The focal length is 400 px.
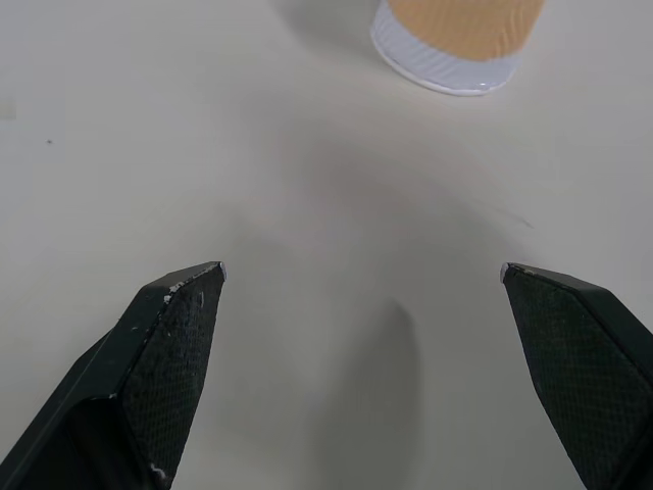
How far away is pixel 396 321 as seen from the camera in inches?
5.08

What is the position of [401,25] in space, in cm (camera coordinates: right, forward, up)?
(3.1, 16.2, 9.0)

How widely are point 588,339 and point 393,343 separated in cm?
6.4

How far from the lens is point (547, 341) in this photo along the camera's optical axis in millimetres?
81

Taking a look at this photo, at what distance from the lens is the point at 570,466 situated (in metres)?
0.095

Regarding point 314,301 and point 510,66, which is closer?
point 314,301

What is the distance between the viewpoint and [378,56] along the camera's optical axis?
0.186 meters

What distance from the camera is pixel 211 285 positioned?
94 mm

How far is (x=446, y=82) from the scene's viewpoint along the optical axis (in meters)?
0.173

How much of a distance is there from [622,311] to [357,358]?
72 mm

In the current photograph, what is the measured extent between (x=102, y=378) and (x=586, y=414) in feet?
0.256

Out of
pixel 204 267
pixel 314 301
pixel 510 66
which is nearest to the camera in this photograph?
pixel 204 267

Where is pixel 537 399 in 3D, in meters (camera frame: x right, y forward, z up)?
(0.059, 0.111, -0.043)

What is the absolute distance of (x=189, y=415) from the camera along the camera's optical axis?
0.076 m

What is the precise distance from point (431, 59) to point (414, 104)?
0.75 inches

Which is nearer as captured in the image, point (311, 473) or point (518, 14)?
point (311, 473)

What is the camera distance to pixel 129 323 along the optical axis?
0.066 m

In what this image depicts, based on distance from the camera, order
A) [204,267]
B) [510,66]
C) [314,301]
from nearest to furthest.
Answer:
1. [204,267]
2. [314,301]
3. [510,66]

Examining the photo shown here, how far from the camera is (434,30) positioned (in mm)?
159

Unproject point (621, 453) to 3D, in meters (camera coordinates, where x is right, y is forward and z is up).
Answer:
(0.045, 0.060, -0.032)

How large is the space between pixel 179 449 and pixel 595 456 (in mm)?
71

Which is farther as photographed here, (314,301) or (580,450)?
(314,301)

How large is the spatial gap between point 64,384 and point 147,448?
16mm
